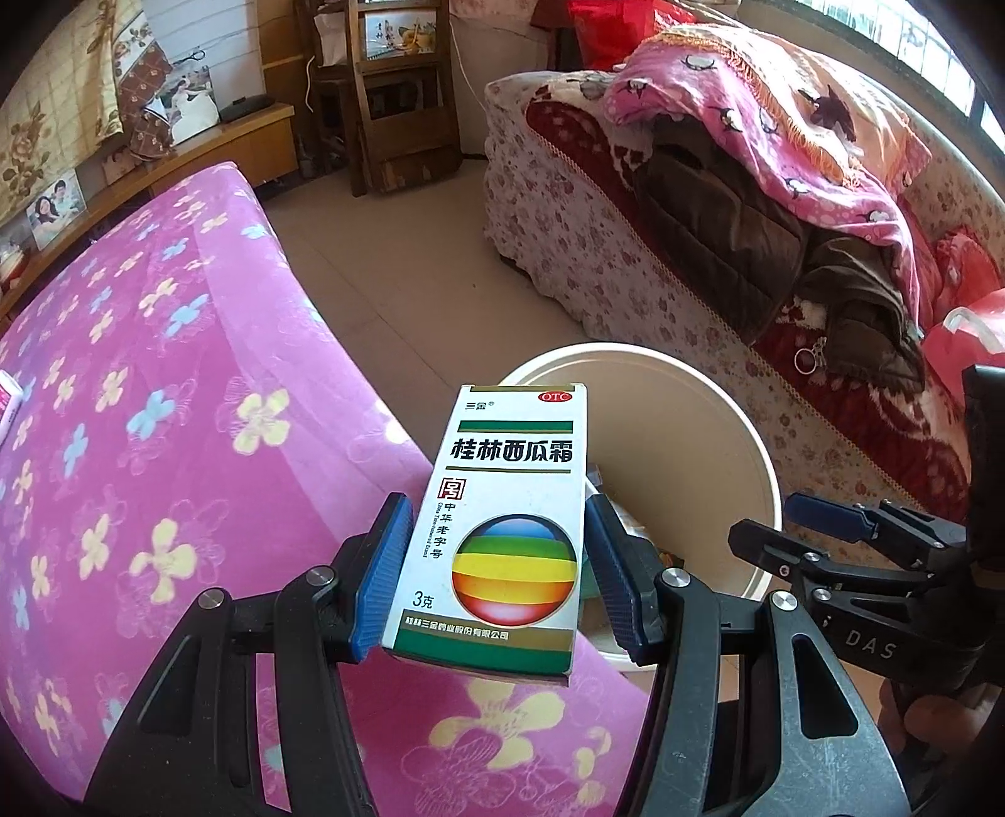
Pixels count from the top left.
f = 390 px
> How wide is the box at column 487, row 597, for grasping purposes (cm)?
4.8
